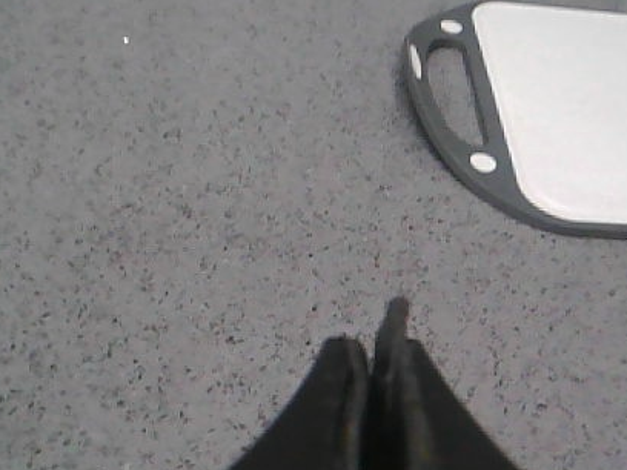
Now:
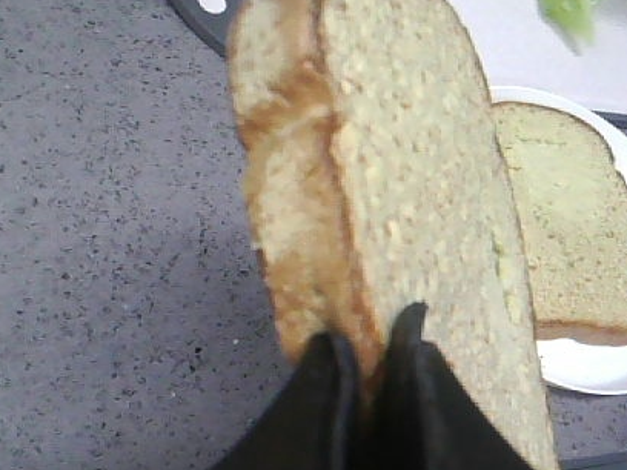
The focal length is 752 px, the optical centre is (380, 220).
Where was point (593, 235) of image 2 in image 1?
out of view
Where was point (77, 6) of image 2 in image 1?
[369, 175]
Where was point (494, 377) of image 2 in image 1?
out of view
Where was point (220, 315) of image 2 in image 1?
[524, 447]
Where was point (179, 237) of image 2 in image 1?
[474, 369]
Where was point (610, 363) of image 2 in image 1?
out of view
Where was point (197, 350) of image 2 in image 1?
out of view
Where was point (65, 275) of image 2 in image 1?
hidden
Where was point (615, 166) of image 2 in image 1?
out of view
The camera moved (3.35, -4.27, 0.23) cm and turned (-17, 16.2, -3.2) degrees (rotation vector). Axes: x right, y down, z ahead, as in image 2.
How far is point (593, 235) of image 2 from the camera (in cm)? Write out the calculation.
Same point in image 1: out of view, so can't triangulate
Estimated depth ≈ 39.7 cm
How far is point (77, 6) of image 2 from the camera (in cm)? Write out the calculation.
Same point in image 1: (369, 175)
Lens distortion: small
With the camera's turn undone = (369, 175) rotated by (17, -16.2, 3.2) degrees = (149, -77)
Parallax in y = -77 - 6 = -83 px
Pixels from centre = -77 - 220 = -297 px
Depth = (focal length × move down - pixels from centre × move ahead) / parallax = (752 × (-4.27) - (-297) × 0.23) / (-83) = (-3211.04 - (-68.31)) / (-83) = -3142.73 / (-83) = 37.9 cm
